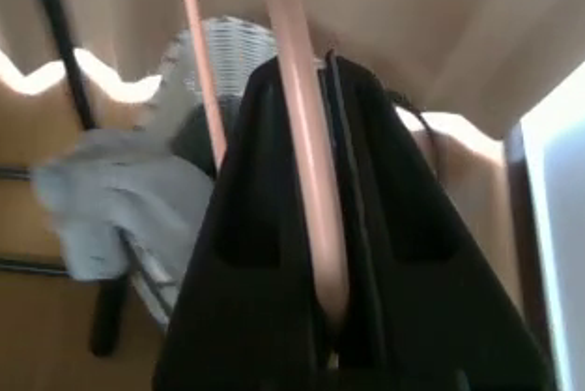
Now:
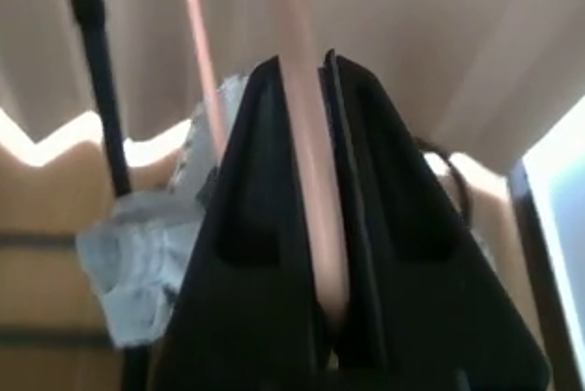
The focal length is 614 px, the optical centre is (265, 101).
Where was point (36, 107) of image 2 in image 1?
[24, 40]
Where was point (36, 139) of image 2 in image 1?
[25, 71]
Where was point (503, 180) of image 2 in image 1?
[499, 145]
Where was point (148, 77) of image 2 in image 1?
[138, 15]
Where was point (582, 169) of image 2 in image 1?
[576, 137]
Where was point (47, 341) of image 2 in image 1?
[25, 269]
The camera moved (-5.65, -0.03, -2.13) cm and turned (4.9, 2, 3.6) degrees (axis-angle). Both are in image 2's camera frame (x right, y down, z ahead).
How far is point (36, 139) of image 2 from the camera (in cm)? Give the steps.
In image 1: (25, 71)
Lens distortion: small
Without the rotation = (25, 71) rotated by (-4.9, -2, -3.6) degrees = (0, 140)
Shift in x = 0 - 36 = -36 px
Pixels from centre = 0 - 265 = -265 px
Depth = (focal length * move right - pixels from centre * move ahead) / shift = (614 * (-5.65) - (-265) * (-2.13)) / (-36) = (-3469.1 - 564.45) / (-36) = -4033.55 / (-36) = 112.0 cm
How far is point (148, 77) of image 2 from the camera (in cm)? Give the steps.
In image 1: (138, 15)
Lens distortion: small
Without the rotation = (138, 15) rotated by (-4.9, -2, -3.6) degrees = (113, 76)
Shift in x = 113 - 148 = -35 px
Pixels from centre = 113 - 265 = -152 px
Depth = (focal length * move right - pixels from centre * move ahead) / shift = (614 * (-5.65) - (-152) * (-2.13)) / (-35) = (-3469.1 - 323.76) / (-35) = -3792.86 / (-35) = 108.4 cm
